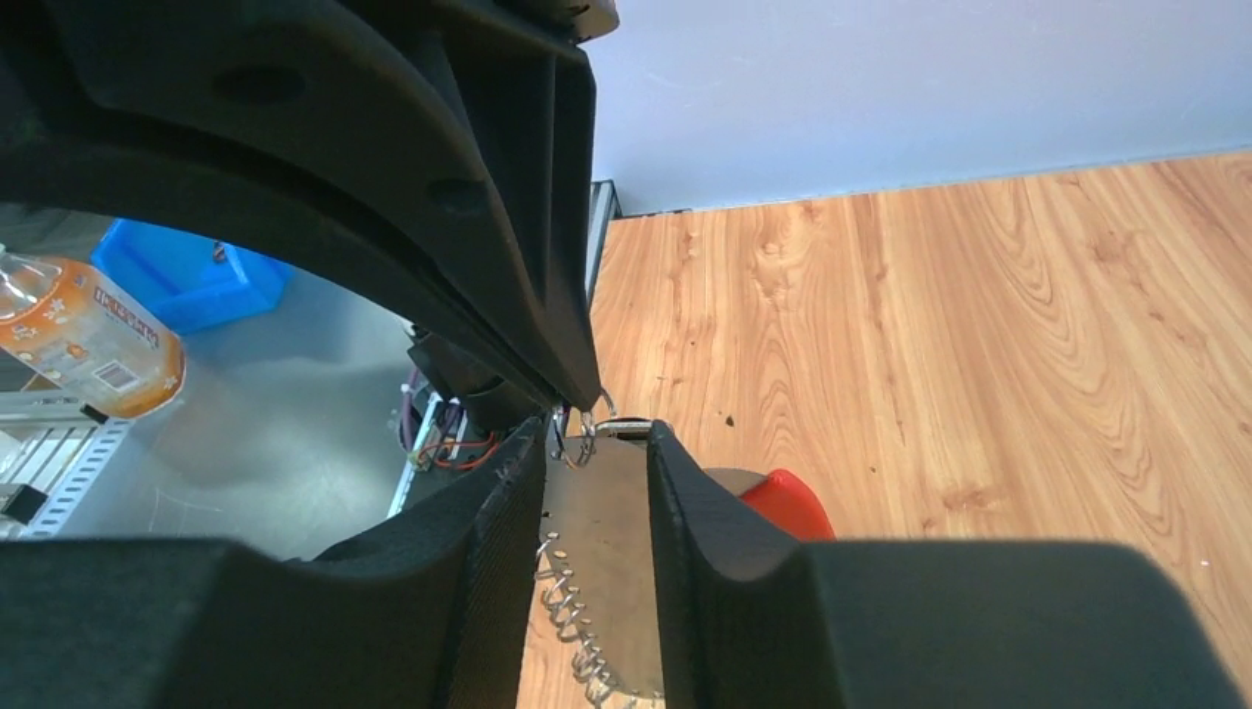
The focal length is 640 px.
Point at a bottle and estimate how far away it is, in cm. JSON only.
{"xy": [80, 331], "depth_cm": 56.0}
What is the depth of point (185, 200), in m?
0.075
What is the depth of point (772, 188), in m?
0.691
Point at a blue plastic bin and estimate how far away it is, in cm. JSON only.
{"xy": [201, 291], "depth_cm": 67.1}
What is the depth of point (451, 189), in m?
0.090
